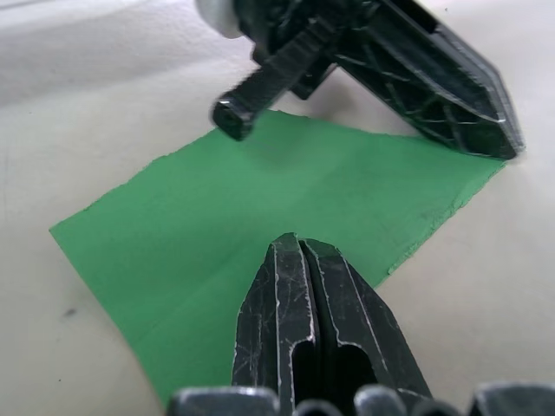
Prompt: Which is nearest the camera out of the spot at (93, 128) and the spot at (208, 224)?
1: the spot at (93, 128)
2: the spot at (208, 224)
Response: 2

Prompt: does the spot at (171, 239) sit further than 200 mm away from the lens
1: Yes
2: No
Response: 2

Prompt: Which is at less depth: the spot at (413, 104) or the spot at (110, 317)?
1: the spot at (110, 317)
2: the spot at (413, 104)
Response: 1

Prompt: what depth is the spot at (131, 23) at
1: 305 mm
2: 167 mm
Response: 2

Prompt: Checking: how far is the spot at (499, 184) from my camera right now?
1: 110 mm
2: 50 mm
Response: 1

